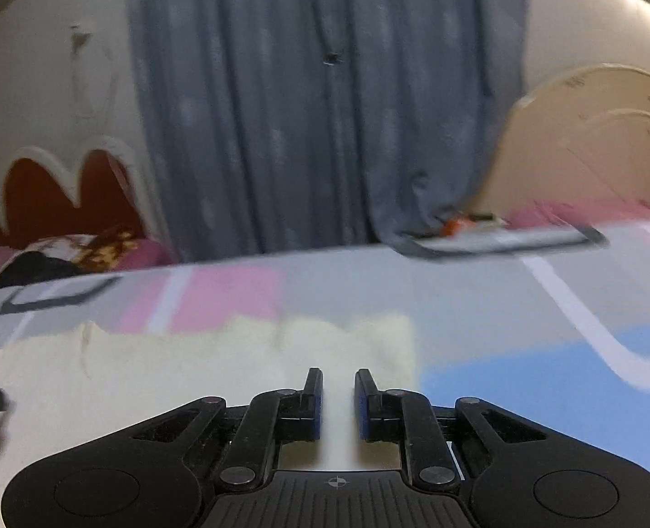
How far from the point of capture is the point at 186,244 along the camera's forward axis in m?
1.219

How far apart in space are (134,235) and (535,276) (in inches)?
53.78

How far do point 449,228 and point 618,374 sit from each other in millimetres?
930

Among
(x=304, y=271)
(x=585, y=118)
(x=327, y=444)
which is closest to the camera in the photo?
(x=327, y=444)

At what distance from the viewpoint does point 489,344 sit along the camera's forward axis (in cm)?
18.7

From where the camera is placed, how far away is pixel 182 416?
78 mm

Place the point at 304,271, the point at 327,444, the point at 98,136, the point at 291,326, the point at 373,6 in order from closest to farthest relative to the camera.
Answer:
the point at 327,444 → the point at 291,326 → the point at 304,271 → the point at 373,6 → the point at 98,136

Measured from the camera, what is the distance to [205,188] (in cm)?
108.6

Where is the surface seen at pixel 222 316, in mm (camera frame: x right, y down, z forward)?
(-79, 40, 252)

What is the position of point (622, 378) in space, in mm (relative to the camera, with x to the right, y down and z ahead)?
(179, 64, 137)

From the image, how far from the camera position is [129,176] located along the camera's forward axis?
3.734ft

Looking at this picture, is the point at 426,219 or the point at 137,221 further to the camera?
the point at 137,221

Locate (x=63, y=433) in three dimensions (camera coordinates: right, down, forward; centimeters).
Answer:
(-17.3, 10.5, 15.1)

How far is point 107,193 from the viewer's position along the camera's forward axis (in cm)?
115.5

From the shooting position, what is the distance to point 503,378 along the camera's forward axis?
0.162 meters

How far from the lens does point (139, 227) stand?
1.226m

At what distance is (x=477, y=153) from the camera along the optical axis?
93.7 centimetres

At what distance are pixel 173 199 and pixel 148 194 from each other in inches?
5.59

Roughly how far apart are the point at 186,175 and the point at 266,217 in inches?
12.68

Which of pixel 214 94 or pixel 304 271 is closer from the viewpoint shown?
pixel 304 271

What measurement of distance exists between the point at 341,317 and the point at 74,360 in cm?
22.4

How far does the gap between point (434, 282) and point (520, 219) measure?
1005 mm

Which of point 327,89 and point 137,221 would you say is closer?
point 327,89
